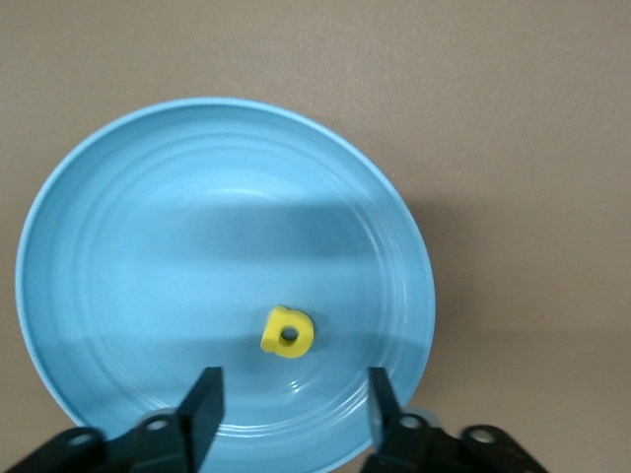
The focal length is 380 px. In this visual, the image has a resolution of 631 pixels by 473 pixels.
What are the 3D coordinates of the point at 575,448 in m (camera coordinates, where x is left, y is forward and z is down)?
(-0.150, 0.221, 0.121)

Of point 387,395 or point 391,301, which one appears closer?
point 387,395

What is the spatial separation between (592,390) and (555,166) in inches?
5.09

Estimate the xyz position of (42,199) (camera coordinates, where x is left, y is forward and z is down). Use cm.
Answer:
(12.2, 16.7, -1.8)

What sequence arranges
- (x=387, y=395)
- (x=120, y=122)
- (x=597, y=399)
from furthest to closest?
1. (x=597, y=399)
2. (x=120, y=122)
3. (x=387, y=395)

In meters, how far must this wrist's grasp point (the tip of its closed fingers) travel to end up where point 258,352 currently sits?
0.045

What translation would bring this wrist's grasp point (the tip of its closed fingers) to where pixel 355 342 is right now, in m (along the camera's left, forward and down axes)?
(-0.030, 0.035, -0.009)

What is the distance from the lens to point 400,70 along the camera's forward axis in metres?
0.179

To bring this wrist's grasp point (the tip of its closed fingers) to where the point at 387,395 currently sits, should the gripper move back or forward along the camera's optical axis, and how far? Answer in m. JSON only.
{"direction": "back", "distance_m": 0.032}

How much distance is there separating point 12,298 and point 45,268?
0.047 m

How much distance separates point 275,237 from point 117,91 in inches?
4.07

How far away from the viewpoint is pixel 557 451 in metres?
0.221

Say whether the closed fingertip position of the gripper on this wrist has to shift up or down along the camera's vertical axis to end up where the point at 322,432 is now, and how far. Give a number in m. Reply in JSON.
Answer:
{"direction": "down", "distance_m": 0.040}

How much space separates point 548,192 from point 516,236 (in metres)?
0.026

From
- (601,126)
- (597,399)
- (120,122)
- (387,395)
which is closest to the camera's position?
(387,395)

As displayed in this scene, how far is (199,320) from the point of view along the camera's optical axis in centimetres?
20.1

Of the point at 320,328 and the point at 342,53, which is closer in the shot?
the point at 342,53

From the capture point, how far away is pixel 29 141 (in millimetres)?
187

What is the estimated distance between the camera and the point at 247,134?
0.569ft

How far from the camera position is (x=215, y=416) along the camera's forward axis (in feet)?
0.478

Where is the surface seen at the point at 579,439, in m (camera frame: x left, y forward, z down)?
(-0.151, 0.219, 0.115)

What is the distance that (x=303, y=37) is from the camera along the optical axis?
176 mm

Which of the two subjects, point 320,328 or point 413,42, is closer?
point 413,42

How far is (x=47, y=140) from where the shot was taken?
0.614 ft

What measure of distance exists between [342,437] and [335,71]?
7.24 inches

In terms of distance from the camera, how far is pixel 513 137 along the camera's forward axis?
7.26 inches
